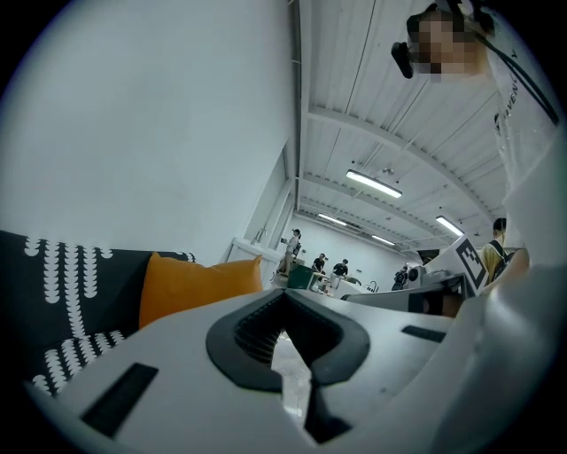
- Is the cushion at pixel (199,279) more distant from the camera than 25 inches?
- No
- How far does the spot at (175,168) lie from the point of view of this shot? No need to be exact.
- 19 inches
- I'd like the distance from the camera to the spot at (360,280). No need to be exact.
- 164 inches
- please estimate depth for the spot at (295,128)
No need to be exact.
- 74 inches
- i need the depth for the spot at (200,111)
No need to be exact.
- 18 inches
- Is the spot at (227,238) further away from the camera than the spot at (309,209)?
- No
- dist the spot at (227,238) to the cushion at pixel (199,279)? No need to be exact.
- 31 inches
